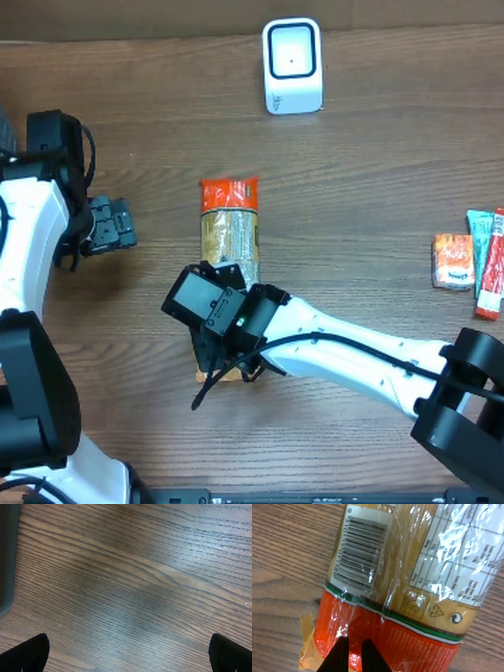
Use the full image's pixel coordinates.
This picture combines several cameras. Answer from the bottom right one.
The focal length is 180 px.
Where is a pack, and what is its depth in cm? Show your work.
Pixel: (414, 565)
Edge pixels: (335, 550), (485, 594)
Size in pixels = sqrt((485 - 335)^2 + (594 - 550)^2) = 156 px
Real size: about 7.3 cm
Distance from the camera = focal length * real size / size in pixels = 180 * 7.3 / 156 = 8.4 cm
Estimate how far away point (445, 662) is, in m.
0.084
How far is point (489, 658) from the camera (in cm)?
11.5
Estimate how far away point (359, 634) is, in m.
0.089
